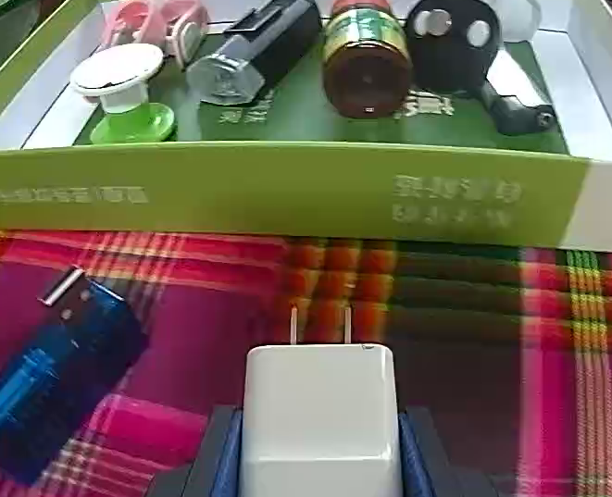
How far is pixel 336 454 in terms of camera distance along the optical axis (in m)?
0.104

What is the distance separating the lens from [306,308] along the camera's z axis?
153 mm

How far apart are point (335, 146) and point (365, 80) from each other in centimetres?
6.2

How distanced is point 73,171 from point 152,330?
53 mm

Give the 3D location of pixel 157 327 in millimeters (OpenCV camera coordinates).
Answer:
(-41, 21, 152)

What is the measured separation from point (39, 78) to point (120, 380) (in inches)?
5.99

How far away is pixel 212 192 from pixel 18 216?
0.246ft

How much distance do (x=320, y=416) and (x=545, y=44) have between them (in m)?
0.209

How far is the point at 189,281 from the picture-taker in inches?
6.39

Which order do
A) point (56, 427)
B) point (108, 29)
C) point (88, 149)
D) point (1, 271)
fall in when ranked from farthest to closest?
point (108, 29), point (1, 271), point (88, 149), point (56, 427)

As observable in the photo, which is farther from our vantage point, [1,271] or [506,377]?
[1,271]

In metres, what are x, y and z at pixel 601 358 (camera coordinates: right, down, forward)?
(0.077, 0.028, 0.133)

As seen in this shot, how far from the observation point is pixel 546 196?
14.1 centimetres

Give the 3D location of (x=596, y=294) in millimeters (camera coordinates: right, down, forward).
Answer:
(82, 12, 146)

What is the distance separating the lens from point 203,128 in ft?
0.683

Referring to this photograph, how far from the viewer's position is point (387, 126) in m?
0.200

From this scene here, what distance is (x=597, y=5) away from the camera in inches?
7.98

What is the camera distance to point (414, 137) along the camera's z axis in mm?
194

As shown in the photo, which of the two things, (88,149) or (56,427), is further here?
(88,149)

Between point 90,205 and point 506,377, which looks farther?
point 90,205

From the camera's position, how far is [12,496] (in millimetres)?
121

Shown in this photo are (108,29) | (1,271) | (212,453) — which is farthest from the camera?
(108,29)

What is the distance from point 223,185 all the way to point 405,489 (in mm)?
93
